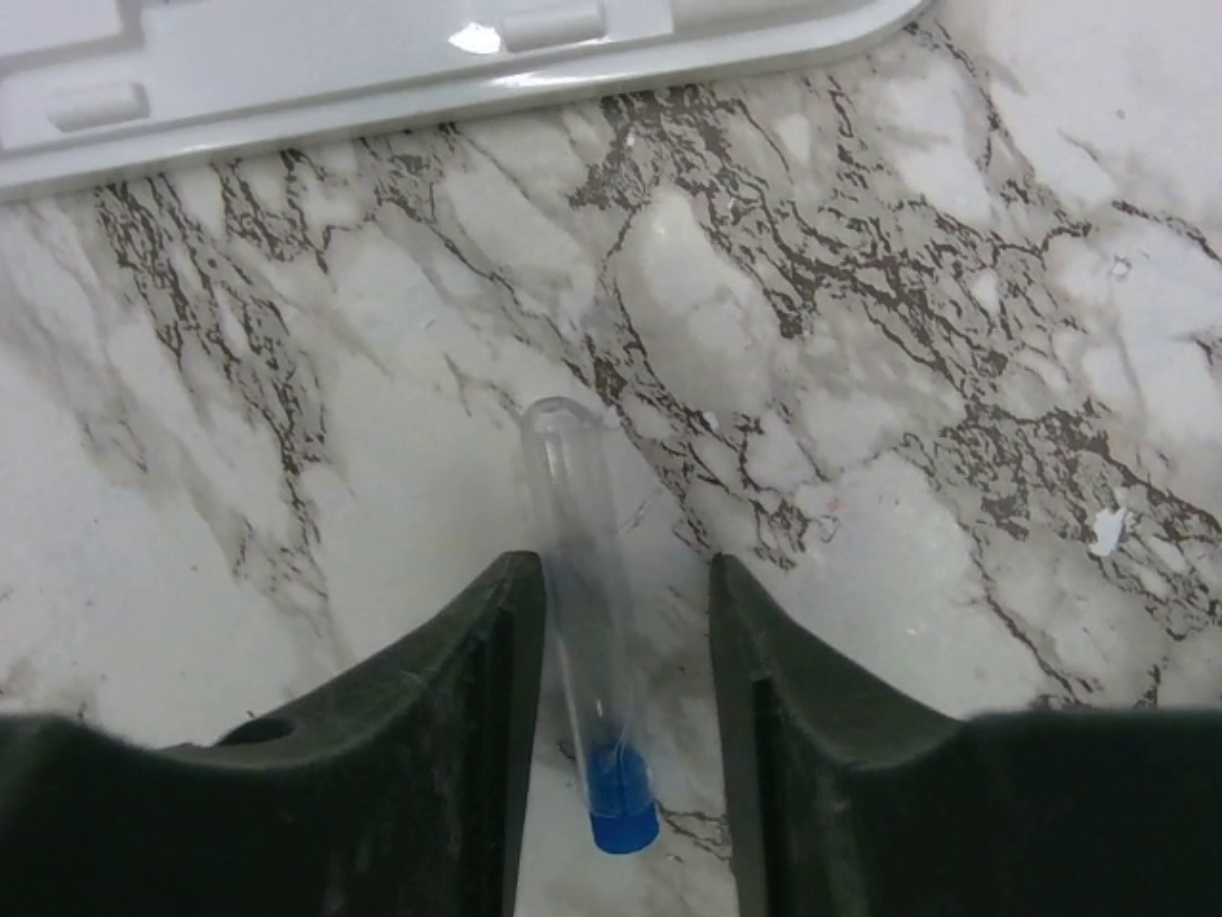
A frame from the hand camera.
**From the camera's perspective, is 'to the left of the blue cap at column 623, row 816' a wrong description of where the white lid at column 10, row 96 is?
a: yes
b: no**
b

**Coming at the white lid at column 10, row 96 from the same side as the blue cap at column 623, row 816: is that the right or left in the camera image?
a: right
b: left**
a

